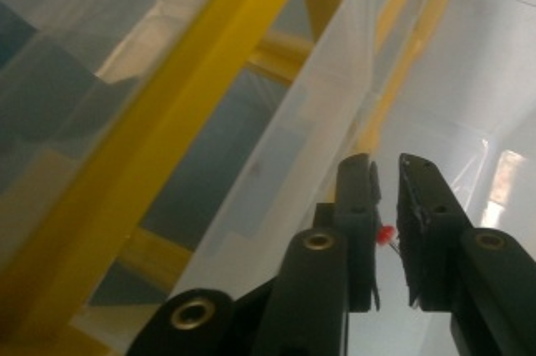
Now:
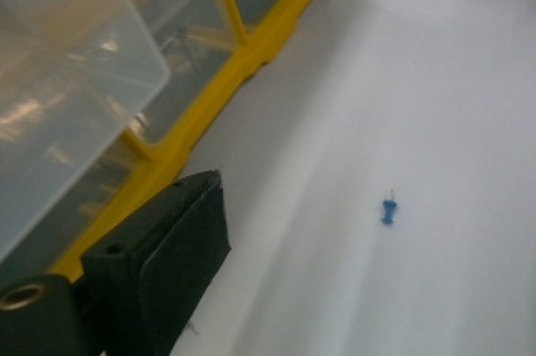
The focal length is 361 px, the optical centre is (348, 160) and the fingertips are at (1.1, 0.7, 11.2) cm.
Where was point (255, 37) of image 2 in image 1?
[422, 13]
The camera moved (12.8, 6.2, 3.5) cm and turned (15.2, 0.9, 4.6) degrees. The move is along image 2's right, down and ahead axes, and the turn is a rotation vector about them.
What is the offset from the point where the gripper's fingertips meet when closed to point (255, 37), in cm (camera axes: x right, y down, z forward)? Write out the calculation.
Same point in image 1: (422, 13)
Lens distortion: small
Without the rotation = (422, 13) rotated by (-15.2, -0.9, -4.6) degrees = (404, 111)
Shift in x = 404 - 255 = 149 px
Pixels from centre = 404 - 348 = 56 px
Depth = (focal length * move right - pixels from centre * move ahead) / shift = (361 * 12.8 - 56 * 3.5) / 149 = (4620.8 - 196) / 149 = 4424.8 / 149 = 29.7 cm
Right of the camera = (x - centre x) * depth / focal length = (255 - 348) * 29.7 / 361 = -7.7 cm
Down from the camera = (y - centre y) * depth / focal length = (37 - 160) * 29.7 / 361 = -10.1 cm
From the fingertips = (right, down, depth) - fingertips = (-7.7, -10.1, 29.7) - (1.1, 0.7, 11.2) = (-8.8, -10.8, 18.5) cm
Between the fingers? no
